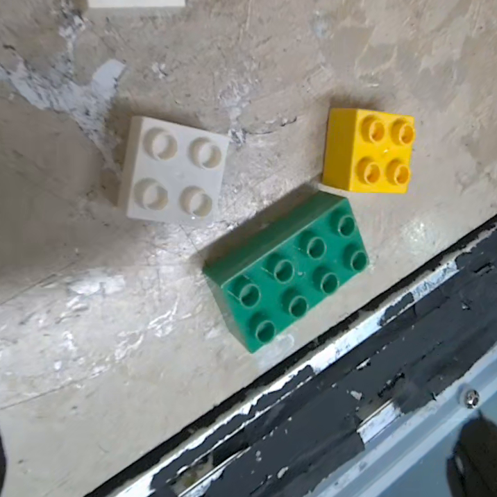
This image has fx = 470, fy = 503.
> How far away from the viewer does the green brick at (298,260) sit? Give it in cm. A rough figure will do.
19
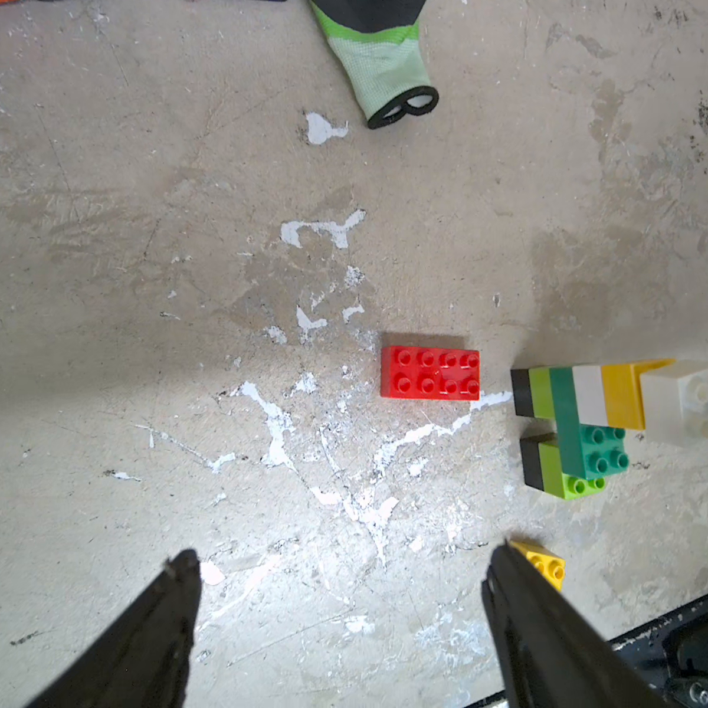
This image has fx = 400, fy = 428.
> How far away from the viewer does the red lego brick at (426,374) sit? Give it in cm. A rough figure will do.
26
